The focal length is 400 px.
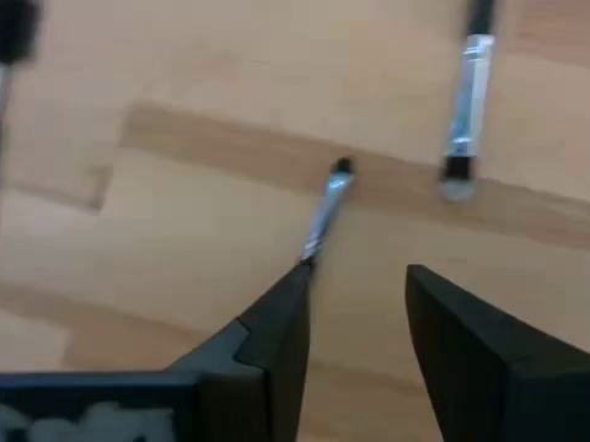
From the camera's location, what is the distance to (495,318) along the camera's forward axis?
2.83 inches

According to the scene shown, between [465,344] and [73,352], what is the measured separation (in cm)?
14.2

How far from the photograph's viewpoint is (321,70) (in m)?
0.14

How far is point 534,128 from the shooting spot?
0.13 m

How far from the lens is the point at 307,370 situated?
0.14 metres

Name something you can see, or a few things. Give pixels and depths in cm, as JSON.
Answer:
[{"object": "thin brush", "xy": [326, 215], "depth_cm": 14.0}, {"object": "wooden tabletop", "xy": [243, 85], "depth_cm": 14.8}]

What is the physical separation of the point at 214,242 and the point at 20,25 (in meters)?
0.12

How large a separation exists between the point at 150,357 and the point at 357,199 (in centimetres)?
9.3

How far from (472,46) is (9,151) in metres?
0.18

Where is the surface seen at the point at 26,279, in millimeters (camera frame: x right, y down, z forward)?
(-101, 22, 159)

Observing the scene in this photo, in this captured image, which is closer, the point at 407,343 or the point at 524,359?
the point at 524,359

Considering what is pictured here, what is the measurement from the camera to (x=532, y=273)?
127 millimetres

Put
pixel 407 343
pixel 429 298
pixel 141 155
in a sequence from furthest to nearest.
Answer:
pixel 141 155 → pixel 407 343 → pixel 429 298

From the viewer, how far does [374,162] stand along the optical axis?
138 millimetres

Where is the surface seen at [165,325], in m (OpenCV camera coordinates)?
(-0.046, 0.038, 0.148)

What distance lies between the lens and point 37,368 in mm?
156

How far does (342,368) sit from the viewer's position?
0.447 ft

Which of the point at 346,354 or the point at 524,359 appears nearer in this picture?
the point at 524,359
